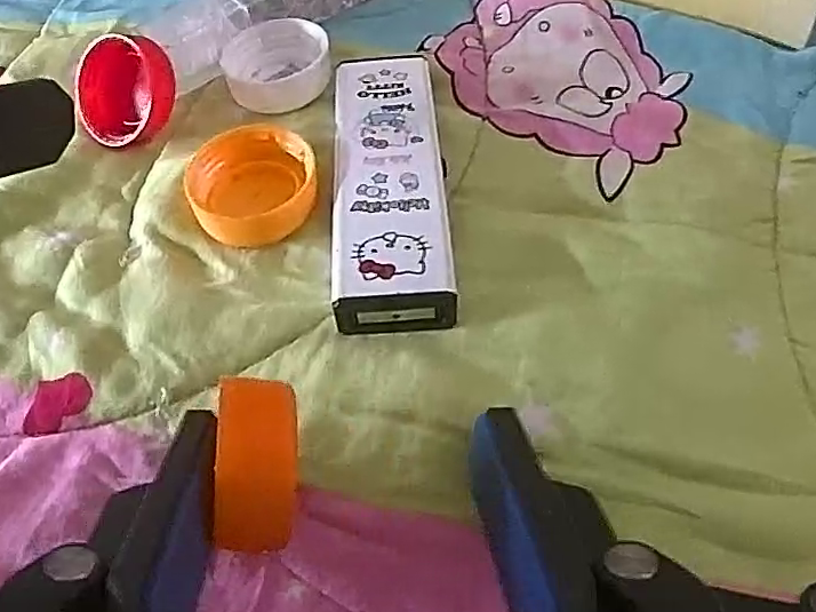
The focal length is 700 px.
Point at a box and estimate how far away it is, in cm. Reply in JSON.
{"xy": [390, 244], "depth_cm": 14.4}
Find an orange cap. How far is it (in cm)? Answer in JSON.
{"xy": [256, 424], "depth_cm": 10.6}
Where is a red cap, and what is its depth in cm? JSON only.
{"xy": [122, 78], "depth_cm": 18.2}
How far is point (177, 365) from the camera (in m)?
0.142
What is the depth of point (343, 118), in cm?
17.0
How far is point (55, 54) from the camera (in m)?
0.216
